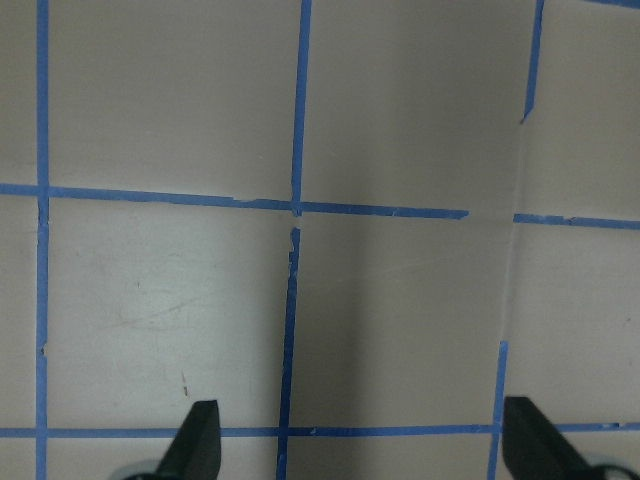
The distance between the lens and point (412, 101) is 475 mm.
Going straight from point (211, 237) to point (13, 68) covers 236 mm.
Between point (562, 225) and point (13, 68), the lens is nearest to point (13, 68).
